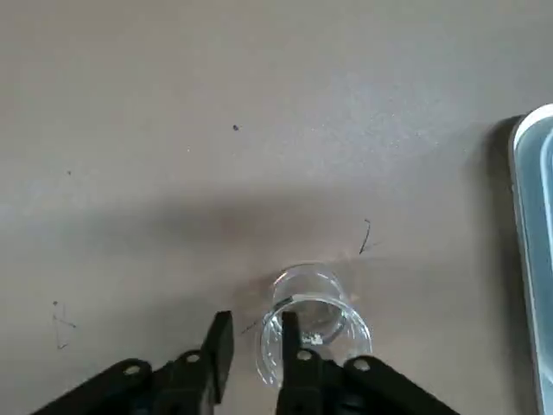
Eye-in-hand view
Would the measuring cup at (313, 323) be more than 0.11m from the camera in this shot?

yep

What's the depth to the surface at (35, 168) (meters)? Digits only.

0.197

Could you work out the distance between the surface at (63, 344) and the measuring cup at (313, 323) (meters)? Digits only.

0.156

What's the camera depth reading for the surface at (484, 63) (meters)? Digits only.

0.181

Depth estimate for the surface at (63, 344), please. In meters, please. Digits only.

0.207

